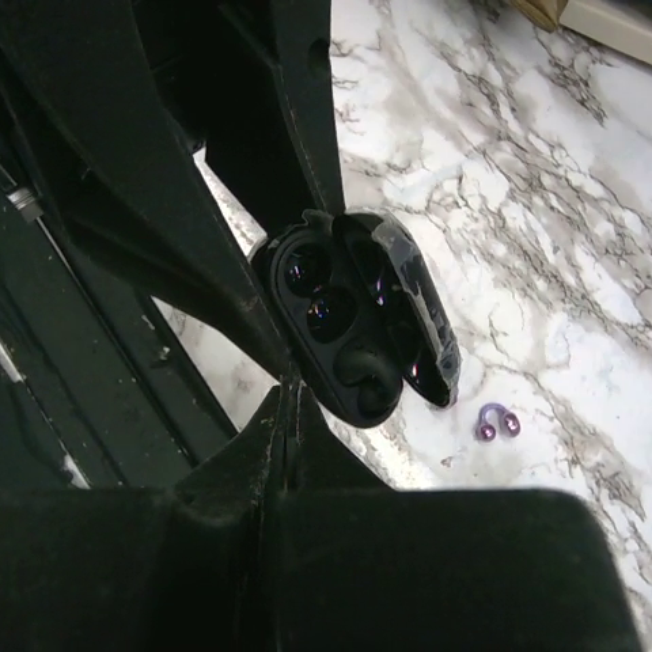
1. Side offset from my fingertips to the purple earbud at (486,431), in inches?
Right: 5.1 in.
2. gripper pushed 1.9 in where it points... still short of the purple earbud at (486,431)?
Yes.
